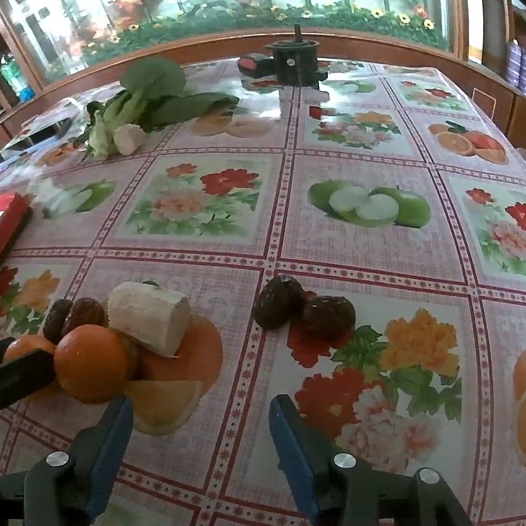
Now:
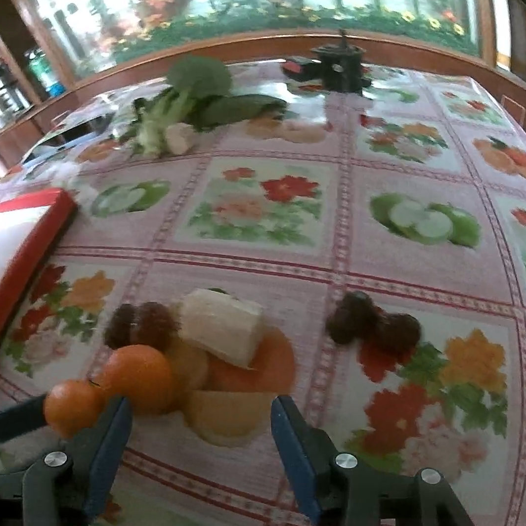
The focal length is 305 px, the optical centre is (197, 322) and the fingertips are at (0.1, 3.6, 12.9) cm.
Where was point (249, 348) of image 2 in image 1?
[171, 337]
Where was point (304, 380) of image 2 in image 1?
[232, 367]
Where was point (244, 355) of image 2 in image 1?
[165, 344]
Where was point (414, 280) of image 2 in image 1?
[352, 262]
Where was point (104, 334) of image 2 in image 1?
[43, 330]
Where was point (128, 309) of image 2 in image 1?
[63, 304]
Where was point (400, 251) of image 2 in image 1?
[338, 236]
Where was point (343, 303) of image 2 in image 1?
[268, 289]
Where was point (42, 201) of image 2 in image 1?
[0, 207]
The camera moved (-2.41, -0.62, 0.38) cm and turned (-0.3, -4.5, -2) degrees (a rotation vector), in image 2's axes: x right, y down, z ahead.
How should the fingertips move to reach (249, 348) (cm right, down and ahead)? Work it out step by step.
In image 1: (171, 337)
Lens distortion: small
Corrected for the turn = (171, 337) rotated by (0.3, 4.5, 2) degrees = (195, 335)
Parallax in x = 195 - 249 = -54 px
Pixels from centre = 195 - 197 = -2 px
Depth = (focal length * move right - pixels from centre * move ahead) / parallax = (305 * (-2.41) - (-2) * 0.38) / (-54) = (-735.05 - (-0.76)) / (-54) = -734.29 / (-54) = 13.6 cm
Right of the camera = (x - centre x) * depth / focal length = (249 - 197) * 13.6 / 305 = 2.3 cm
Down from the camera = (y - centre y) * depth / focal length = (348 - 322) * 13.6 / 305 = 1.2 cm
Offset = (right, down, depth) - fingertips = (2.3, 1.2, 13.6) - (0.1, 3.6, 12.9) = (2.2, -2.4, 0.7) cm
Between the fingers? no
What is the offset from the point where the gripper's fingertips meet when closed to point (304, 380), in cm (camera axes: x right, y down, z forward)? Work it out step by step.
In image 1: (232, 367)
Lens distortion: too large to triangulate
Depth by eye ~ 13.3 cm
Right of the camera ~ 5.0 cm
Down from the camera ~ 2.7 cm
Offset = (right, down, depth) - fingertips = (5.0, 2.7, 13.3) - (0.1, 3.6, 12.9) = (4.9, -0.9, 0.4) cm
Between the fingers? maybe
